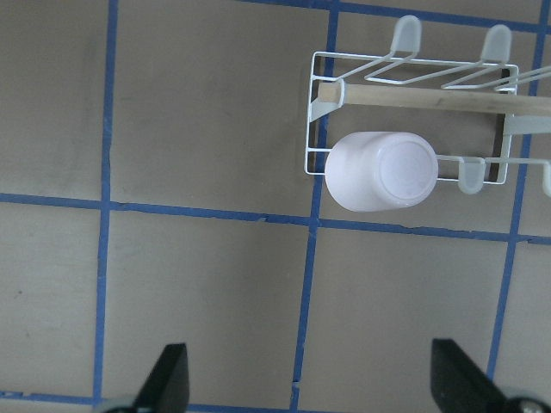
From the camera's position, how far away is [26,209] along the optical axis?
454 millimetres

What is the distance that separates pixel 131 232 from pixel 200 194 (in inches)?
3.60

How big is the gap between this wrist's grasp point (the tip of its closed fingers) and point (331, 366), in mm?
363

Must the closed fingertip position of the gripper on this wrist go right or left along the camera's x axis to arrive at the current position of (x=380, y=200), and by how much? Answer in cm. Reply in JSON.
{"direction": "right", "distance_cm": 6.8}

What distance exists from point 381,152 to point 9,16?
422 mm

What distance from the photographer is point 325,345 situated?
48.7 cm

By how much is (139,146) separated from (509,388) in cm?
54.0

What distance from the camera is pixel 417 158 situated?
0.997ft

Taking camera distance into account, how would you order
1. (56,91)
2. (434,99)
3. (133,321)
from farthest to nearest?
(133,321)
(56,91)
(434,99)

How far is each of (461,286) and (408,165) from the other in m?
0.253

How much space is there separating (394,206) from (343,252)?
0.175m

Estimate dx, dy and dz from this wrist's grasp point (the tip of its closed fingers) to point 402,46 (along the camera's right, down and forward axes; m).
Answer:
(0.080, -0.175, 0.133)

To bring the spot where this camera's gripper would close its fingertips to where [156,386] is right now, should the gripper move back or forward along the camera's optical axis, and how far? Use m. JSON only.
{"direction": "back", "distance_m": 0.044}

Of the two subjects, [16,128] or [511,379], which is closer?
[16,128]

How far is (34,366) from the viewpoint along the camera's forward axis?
0.478 metres

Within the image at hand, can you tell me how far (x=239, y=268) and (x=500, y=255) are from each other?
0.313 m

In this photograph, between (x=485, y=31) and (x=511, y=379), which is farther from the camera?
(x=511, y=379)

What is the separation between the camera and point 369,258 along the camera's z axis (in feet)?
1.560

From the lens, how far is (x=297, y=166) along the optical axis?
1.506 feet

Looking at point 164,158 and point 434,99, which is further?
point 164,158

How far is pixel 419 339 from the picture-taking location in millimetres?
490

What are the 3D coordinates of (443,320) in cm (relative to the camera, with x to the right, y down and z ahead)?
(20.3, 13.9, 48.8)

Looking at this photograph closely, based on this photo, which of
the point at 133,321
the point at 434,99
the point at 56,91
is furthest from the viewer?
the point at 133,321

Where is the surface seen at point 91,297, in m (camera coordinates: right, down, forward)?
(-0.218, 0.107, 0.470)

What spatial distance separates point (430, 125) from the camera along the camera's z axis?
458mm

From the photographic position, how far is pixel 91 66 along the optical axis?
43.8 cm

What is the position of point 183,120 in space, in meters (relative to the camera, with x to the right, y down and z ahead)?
(-0.105, -0.096, 0.448)
